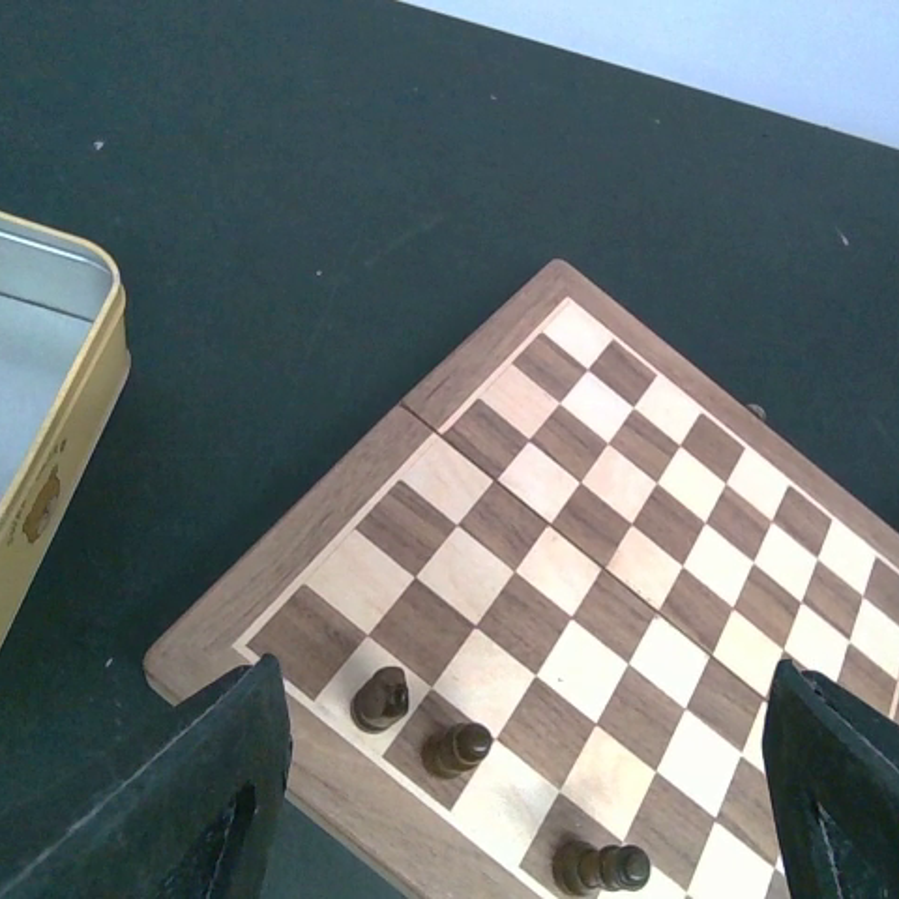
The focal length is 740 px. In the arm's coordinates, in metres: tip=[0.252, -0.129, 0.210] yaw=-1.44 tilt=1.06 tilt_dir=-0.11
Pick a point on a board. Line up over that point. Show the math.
Board: at (579, 544)
Spot straight below the gripper: (308, 829)
Gap right in the image ≈ 0.095 m
Gap up in the image ≈ 0.116 m
Image right, in the arm's axes = (cos(yaw), sin(yaw)) = (cos(-1.44), sin(-1.44)) = (0.130, -0.991)
Image up, in the arm's axes = (-sin(yaw), cos(yaw)) = (0.991, 0.130)
Move = gap right × image right + gap up × image up = 0.095 × (0.130, -0.991) + 0.116 × (0.991, 0.130) = (0.127, -0.079) m
Target = tip + move = (0.252, -0.129) + (0.127, -0.079) = (0.379, -0.208) m
Length of the move = √(0.127² + (-0.079)²) = 0.150 m
Lined up before moving (within 0.02 m)? 0.150 ≥ 0.02, so no
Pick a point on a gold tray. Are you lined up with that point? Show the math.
Gold tray: at (36, 478)
Spot straight below the gripper: (308, 829)
Gap right in the image ≈ -0.109 m
Gap up in the image ≈ 0.095 m
Image right, in the arm's axes = (cos(yaw), sin(yaw)) = (cos(-1.44), sin(-1.44)) = (0.130, -0.991)
Image up, in the arm's axes = (-sin(yaw), cos(yaw)) = (0.991, 0.130)
Move = gap right × image right + gap up × image up = -0.109 × (0.130, -0.991) + 0.095 × (0.991, 0.130) = (0.080, 0.120) m
Target = tip + move = (0.252, -0.129) + (0.080, 0.120) = (0.332, -0.009) m
Length of the move = √(0.080² + 0.120²) = 0.144 m
Lined up (within 0.02 m)? 0.144 ≥ 0.02, so no
